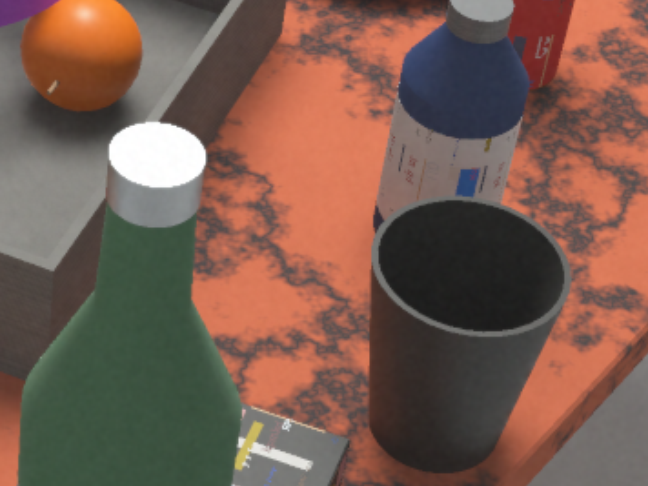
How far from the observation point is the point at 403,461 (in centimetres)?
101.1

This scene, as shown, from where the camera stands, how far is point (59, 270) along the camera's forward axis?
38.40 inches

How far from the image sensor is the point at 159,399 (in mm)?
730

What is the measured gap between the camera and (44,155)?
1.130 meters

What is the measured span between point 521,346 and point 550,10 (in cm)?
28.8

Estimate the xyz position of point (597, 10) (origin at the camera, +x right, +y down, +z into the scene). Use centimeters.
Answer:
(15.8, -13.4, 128.6)

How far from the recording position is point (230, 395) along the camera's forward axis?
0.760m

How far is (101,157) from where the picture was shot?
3.721 ft

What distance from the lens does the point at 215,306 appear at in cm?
107.1

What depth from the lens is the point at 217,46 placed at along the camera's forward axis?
1.108 m

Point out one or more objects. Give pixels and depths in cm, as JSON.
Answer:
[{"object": "cup", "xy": [461, 283], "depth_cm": 101.9}]

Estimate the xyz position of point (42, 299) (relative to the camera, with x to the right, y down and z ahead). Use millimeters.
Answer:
(-124, 25, 981)
